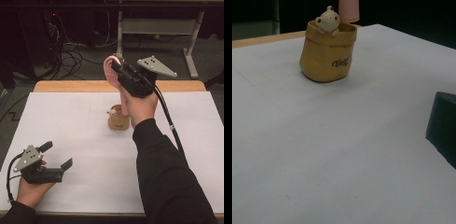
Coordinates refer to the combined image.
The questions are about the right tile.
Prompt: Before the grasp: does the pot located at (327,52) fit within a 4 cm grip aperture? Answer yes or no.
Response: no

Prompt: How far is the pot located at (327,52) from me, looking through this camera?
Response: 28.9 cm.

